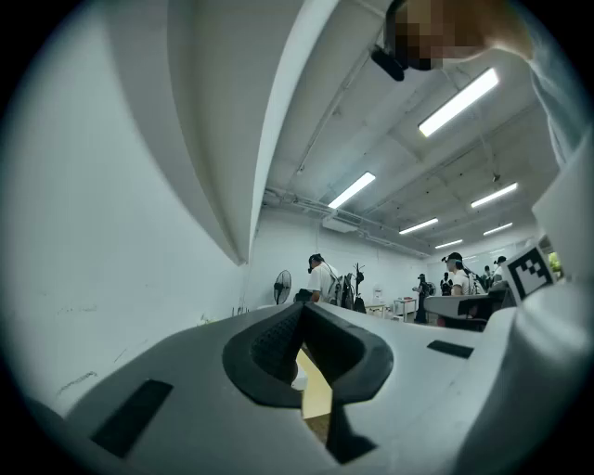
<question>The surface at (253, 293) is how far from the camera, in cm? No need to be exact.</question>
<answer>about 305 cm</answer>
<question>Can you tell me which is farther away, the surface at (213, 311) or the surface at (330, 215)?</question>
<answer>the surface at (330, 215)</answer>
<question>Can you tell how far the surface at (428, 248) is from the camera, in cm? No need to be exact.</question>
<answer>about 518 cm</answer>
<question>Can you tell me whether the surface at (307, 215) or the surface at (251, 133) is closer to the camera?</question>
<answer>the surface at (251, 133)</answer>
